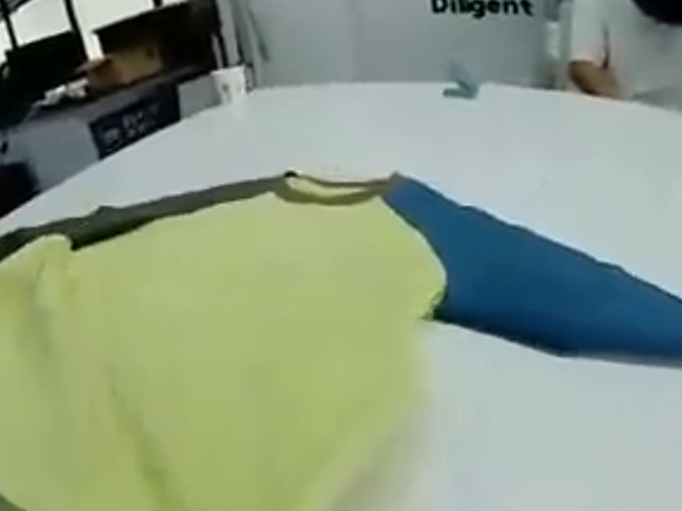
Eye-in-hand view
Input: What's the camera's distance to the blue sleeve @ <616, 313>?
Options: 0.04 m | 0.15 m | 0.29 m | 0.07 m
Output: 0.29 m
Input: I'm trying to tell which is farther from the camera, pixel <67, 20> or pixel <448, 29>.
Options: pixel <67, 20> | pixel <448, 29>
Output: pixel <67, 20>
Input: what depth is pixel <8, 131> at
Options: 2.20 m | 4.51 m
Output: 2.20 m
Input: What's the camera's distance to pixel <254, 55>?
Options: 2.62 m | 1.35 m
Output: 2.62 m
